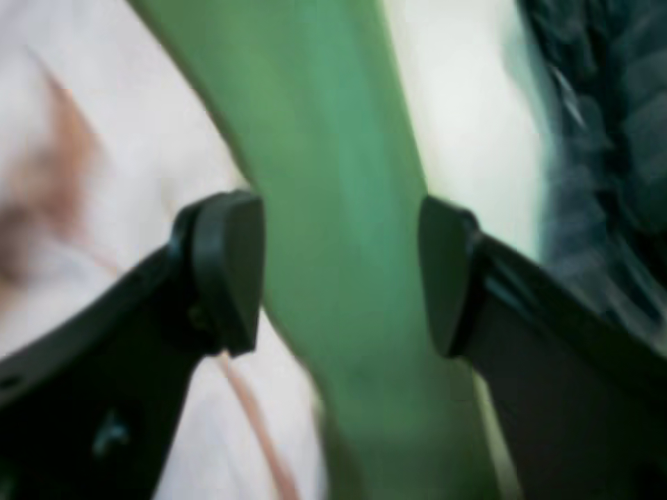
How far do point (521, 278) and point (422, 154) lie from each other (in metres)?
0.198

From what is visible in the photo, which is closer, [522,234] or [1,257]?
[1,257]

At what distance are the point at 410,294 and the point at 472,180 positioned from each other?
0.310ft

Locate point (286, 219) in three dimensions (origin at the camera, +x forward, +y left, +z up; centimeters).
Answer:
(23.2, 2.8, 1.9)

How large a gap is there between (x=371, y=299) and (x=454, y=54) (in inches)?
7.51

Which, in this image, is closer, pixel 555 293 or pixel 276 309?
pixel 555 293

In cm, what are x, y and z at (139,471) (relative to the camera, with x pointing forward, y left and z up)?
(7.1, 3.6, -4.1)

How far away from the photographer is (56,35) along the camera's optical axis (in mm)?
219

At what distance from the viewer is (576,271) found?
265 mm

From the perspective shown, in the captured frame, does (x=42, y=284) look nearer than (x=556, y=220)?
Yes

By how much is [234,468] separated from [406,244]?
0.529 feet

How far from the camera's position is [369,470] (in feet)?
0.708

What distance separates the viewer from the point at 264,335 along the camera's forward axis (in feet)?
0.713

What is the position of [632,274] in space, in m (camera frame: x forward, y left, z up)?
(0.273, -0.219, -0.018)

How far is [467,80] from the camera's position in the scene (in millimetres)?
276

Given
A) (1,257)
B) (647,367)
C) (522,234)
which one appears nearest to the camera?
(647,367)

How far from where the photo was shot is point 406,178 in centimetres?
25.0

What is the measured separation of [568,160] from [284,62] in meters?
0.217

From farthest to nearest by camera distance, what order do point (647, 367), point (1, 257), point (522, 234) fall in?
point (522, 234) → point (1, 257) → point (647, 367)

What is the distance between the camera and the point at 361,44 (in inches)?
10.17

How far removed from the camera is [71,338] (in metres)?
0.062

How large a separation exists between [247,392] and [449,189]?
0.181 metres

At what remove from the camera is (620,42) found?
26.9cm
